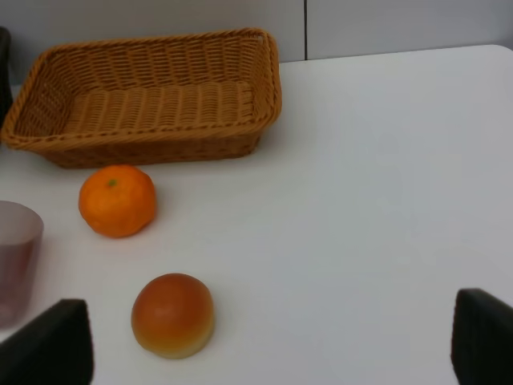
Question: how wide would u say the fruit located at (118,200) is
I need it in cm. Leave out the unit.
Answer: 6.7

Question: Of the tan basket located at (187,96) and the fruit located at (118,200), which is a longer way from the camera?
Answer: tan basket

